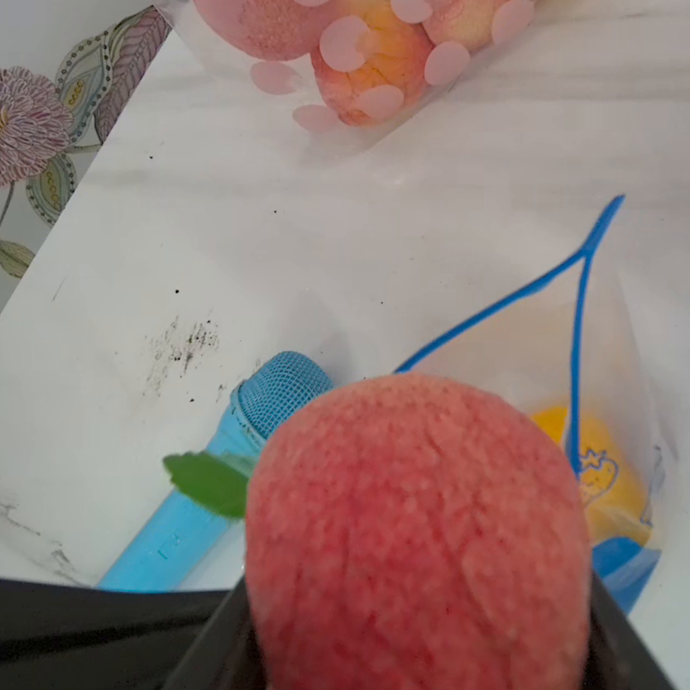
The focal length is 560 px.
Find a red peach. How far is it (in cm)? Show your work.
Pixel: (420, 568)
Edge pixels: (247, 589), (589, 589)
Span in the image = 589 - 247 = 342 px
Actual span ≈ 4.6 cm
Distance = focal length · actual span / span in the image = 560 · 4.6 / 342 = 7.5 cm
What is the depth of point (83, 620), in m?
0.11
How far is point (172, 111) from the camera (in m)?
0.40
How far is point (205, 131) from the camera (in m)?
0.38
